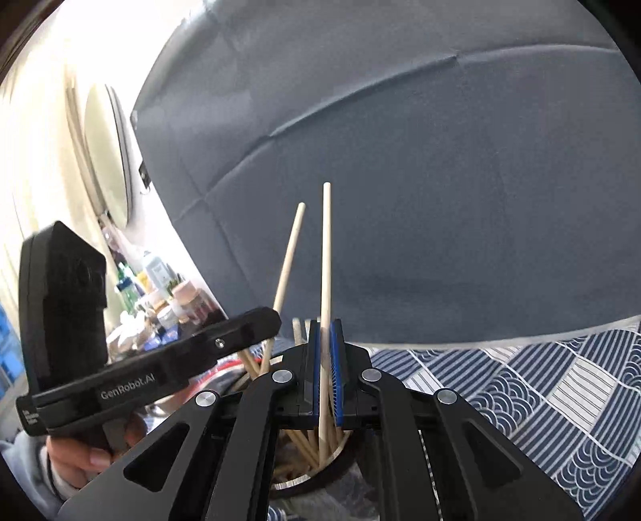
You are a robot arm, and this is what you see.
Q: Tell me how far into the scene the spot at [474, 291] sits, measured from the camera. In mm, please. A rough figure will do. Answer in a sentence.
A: The spot at [474, 291] sits about 223mm away.
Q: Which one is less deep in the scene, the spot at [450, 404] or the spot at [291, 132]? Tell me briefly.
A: Closer: the spot at [450, 404]
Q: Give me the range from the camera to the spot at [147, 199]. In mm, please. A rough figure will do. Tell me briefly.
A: 497mm.
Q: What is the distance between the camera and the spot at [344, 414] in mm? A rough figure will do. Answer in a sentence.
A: Its depth is about 66mm.
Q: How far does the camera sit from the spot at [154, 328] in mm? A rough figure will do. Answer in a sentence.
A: The spot at [154, 328] sits about 619mm away.
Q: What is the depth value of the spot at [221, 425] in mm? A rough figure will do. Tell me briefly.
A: 62mm.
